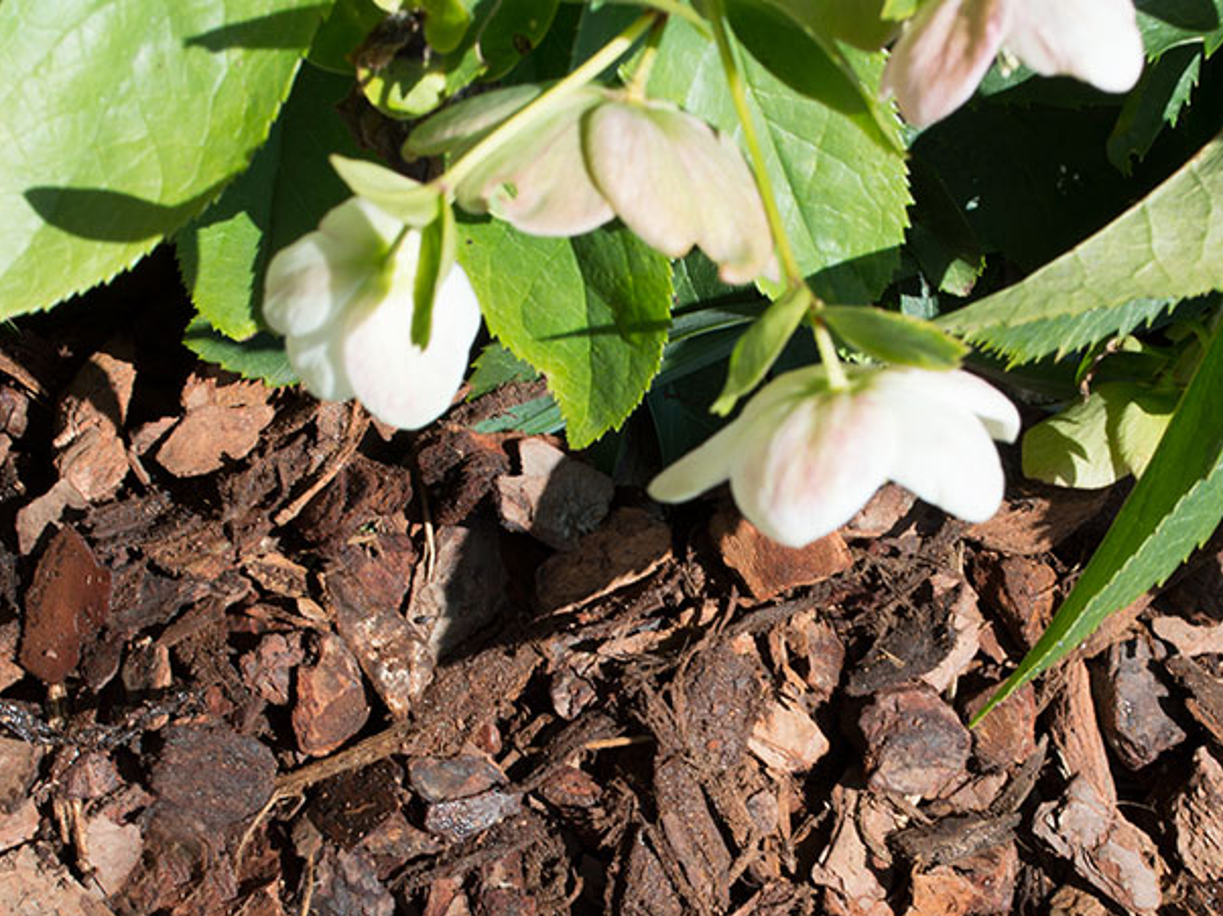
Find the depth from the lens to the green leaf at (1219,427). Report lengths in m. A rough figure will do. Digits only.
0.36

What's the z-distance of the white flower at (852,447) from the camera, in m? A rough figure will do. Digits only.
0.29

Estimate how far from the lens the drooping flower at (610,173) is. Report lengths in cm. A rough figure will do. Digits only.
28

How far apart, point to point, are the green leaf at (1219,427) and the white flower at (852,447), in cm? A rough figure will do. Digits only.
10

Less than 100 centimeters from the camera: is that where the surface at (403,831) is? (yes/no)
yes

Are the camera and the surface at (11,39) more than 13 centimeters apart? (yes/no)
yes

